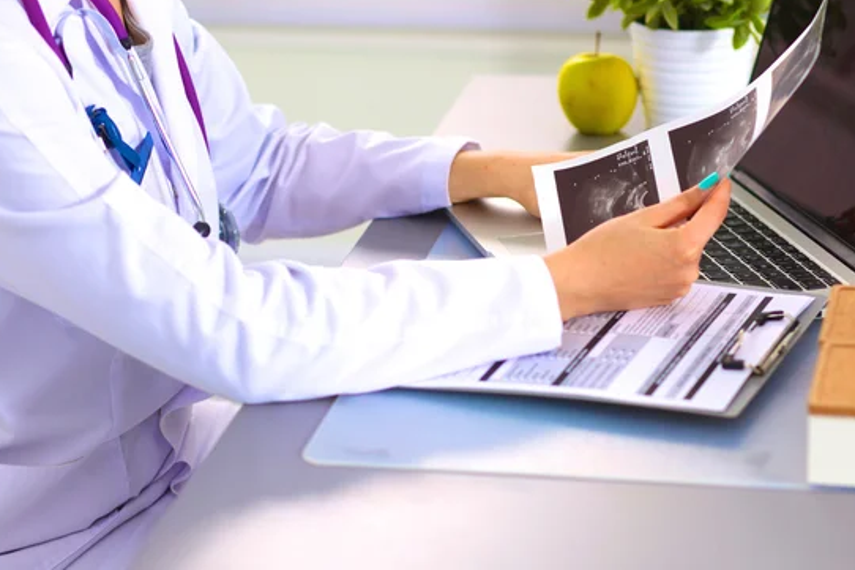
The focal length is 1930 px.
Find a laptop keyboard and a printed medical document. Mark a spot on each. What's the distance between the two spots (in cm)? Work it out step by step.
Laptop keyboard: pixel (759, 256), depth ≈ 152.9 cm
Printed medical document: pixel (647, 352), depth ≈ 131.3 cm
Offset in the image plane ≈ 13.5 cm
Depth offset = 152.9 - 131.3 = 21.6 cm
Total distance = sqrt(offset in the image plane^2 + depth offset^2) = sqrt(13.5^2 + 21.6^2) = 25.5 cm
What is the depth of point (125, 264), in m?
1.282
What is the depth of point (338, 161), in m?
1.724
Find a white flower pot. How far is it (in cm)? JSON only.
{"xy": [688, 70], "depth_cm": 187.4}
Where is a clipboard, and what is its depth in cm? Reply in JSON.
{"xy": [661, 405], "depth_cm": 124.3}
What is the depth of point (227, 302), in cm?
130.4
